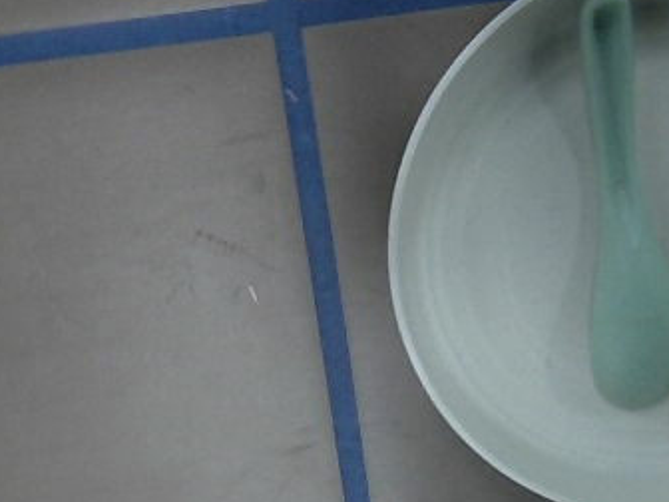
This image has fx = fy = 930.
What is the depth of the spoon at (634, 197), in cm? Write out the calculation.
Actual size ≈ 14.6 cm
Edge pixels: (629, 4), (640, 406)
Size in pixels = √((640 - 629)² + (406 - 4)²) = 402 px
Distance from the camera = focal length × actual size / size in pixels = 930 × 14.6 / 402 = 33.8 cm
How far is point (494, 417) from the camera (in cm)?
36.3
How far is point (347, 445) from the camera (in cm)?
36.6
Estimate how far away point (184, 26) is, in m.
0.317
